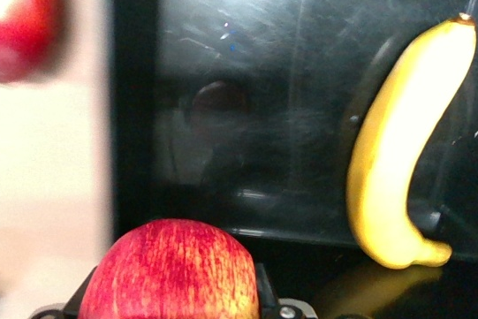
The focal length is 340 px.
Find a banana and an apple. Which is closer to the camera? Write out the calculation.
Banana: pixel (427, 75), depth ≈ 21.5 cm
Apple: pixel (172, 292), depth ≈ 11.3 cm
Depths: 11.3 < 21.5
Answer: apple
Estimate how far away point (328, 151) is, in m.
0.27
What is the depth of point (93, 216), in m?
0.31
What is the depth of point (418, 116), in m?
0.22
